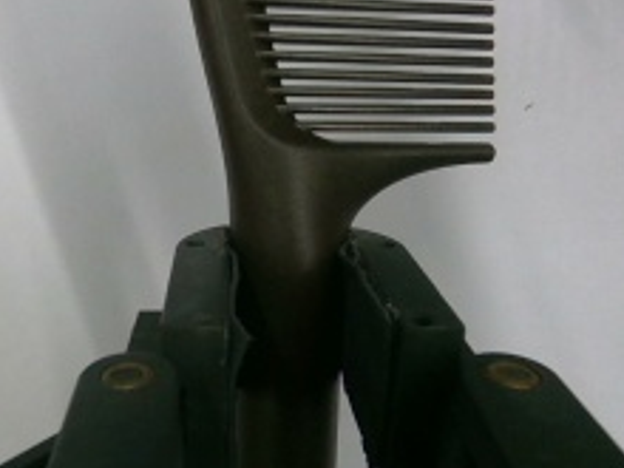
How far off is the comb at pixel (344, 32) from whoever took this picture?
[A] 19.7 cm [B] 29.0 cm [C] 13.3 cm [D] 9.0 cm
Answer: D
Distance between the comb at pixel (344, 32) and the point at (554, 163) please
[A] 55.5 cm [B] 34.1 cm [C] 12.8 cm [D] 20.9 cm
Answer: C
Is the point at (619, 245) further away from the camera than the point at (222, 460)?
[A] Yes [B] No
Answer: A
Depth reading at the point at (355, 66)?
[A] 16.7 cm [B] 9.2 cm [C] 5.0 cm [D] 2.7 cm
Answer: B
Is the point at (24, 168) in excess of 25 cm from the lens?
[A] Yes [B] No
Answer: B
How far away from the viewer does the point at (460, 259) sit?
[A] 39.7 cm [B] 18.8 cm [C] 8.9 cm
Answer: B
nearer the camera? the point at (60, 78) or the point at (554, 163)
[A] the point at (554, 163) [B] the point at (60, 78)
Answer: B
